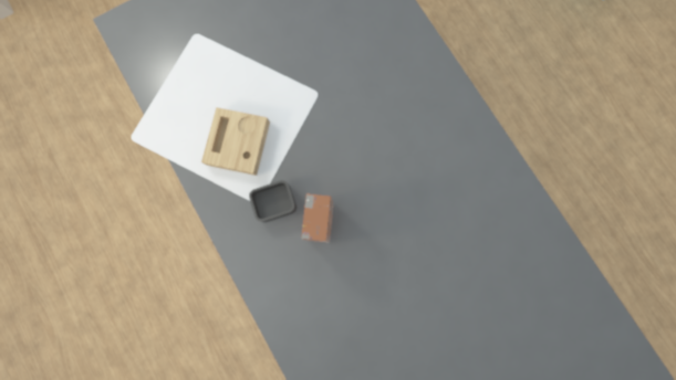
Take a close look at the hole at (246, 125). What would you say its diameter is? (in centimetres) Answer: 4.3
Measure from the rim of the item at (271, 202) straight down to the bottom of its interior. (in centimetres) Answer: 3.5
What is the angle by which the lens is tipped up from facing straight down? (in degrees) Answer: 9
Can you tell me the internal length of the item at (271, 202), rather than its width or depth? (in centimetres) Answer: 8.4
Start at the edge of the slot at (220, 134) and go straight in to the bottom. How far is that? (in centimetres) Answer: 2.2
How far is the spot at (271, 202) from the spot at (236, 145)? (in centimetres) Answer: 15.9
